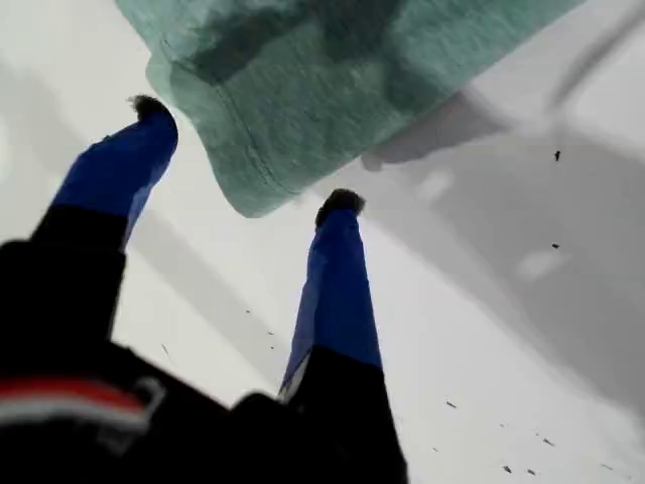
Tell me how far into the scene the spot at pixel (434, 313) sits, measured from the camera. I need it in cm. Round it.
The depth is 16 cm.
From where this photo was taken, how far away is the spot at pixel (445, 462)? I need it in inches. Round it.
Roughly 8 in.
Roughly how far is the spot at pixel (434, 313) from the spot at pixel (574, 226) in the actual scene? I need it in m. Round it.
Estimated: 0.05 m.
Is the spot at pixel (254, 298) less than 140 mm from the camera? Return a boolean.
false
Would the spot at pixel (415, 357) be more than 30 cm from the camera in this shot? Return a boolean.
false
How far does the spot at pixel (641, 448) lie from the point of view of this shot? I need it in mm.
Its depth is about 160 mm.
